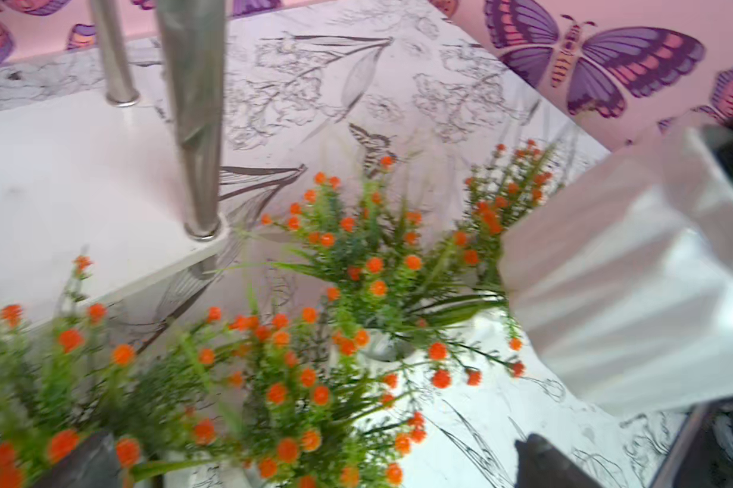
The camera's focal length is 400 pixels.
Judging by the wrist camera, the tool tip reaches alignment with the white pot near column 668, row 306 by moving up.
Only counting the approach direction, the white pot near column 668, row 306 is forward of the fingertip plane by 4 centimeters.
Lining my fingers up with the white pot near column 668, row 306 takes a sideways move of 11 centimeters right.
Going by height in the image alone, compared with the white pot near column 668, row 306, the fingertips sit lower.
